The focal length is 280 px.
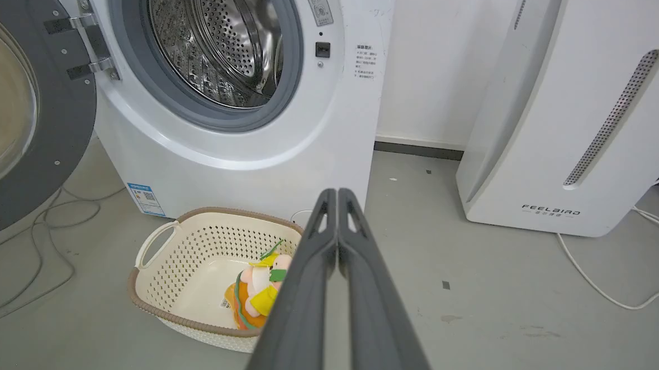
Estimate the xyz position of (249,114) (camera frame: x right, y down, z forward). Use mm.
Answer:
(-152, -135, 521)

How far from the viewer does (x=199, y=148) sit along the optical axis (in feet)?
1.925

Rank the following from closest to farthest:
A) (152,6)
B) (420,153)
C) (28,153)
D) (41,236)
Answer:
1. (28,153)
2. (152,6)
3. (41,236)
4. (420,153)

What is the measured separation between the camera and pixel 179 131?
572 mm

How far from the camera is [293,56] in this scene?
43.0 centimetres

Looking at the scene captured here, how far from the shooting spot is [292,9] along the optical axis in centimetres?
38.9

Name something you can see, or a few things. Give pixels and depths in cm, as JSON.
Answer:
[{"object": "white washing machine", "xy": [226, 149], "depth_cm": 57.6}, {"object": "cream perforated basket", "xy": [160, 262], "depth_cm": 53.9}, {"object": "white FEELBIRD appliance", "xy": [563, 121], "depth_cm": 54.3}]

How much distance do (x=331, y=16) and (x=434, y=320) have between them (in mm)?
606

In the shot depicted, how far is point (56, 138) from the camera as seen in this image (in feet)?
1.480

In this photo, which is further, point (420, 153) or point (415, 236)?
point (420, 153)

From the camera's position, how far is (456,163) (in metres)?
1.029

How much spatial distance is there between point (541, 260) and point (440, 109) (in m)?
0.539

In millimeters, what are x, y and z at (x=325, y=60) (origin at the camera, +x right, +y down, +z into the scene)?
(-7, -195, 426)

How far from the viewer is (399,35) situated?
0.807 meters

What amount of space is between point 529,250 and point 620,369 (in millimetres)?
296

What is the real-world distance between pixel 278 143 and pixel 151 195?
40.6 centimetres

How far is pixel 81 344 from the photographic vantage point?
0.523 meters
